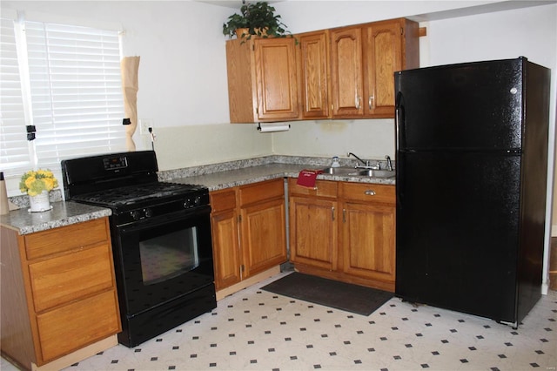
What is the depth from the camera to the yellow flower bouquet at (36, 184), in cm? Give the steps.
Opposite edges: (19, 189), (56, 178)
Real span across the view: about 23.6 cm
Apparent span = sqrt((56 - 19)^2 + (189 - 178)^2) = 39 px
Focal length: about 480 px
Depth = focal length * real span / apparent span = 480 * 23.6 / 39 = 290.5 cm
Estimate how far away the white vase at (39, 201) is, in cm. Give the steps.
Opposite edges: (29, 206), (52, 206)
Real span across the view: about 14.0 cm
Apparent span = 52 - 29 = 23 px
Depth = focal length * real span / apparent span = 480 * 14.0 / 23 = 292.2 cm
